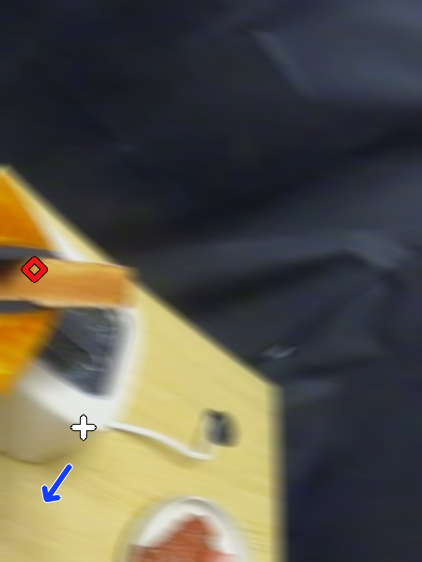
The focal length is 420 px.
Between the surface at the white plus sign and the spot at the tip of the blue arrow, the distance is 17.3 centimeters.
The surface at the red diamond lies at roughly 13.0 centimeters from the camera.
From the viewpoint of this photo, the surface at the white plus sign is 24.1 centimeters away.
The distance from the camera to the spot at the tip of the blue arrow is 33.5 centimeters.
